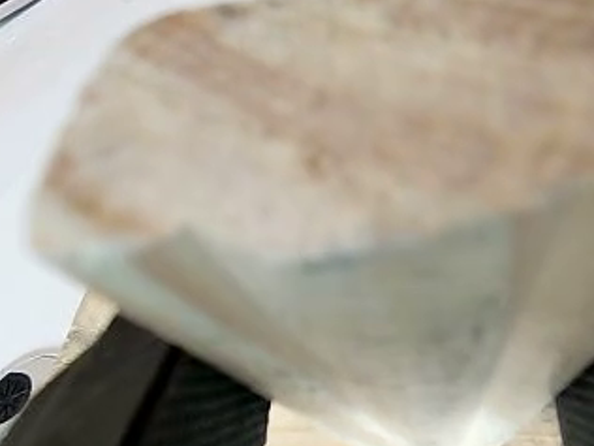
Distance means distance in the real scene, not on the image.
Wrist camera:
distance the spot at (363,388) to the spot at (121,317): 1.2 in
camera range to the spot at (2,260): 13.5 in
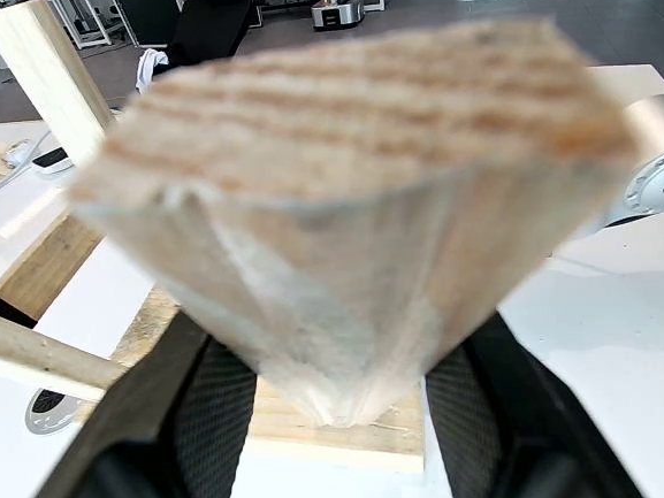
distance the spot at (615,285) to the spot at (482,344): 10.6 in
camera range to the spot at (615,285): 10.2 in
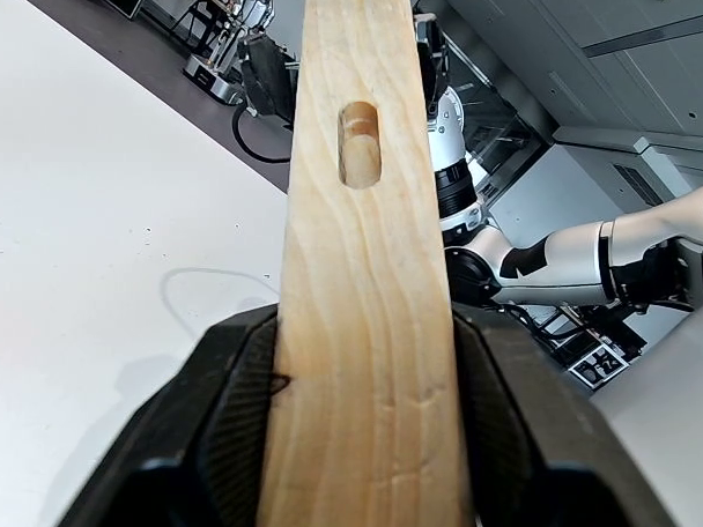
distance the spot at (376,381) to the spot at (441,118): 11.1 in
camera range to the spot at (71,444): 6.5 in
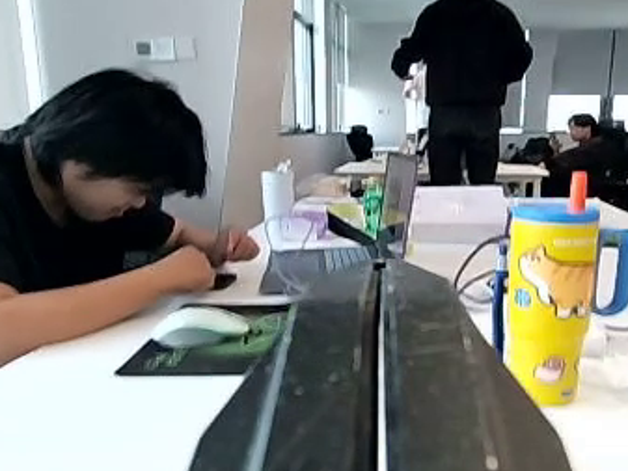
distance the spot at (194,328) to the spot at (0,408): 8.8 in
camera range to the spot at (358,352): 2.7 in
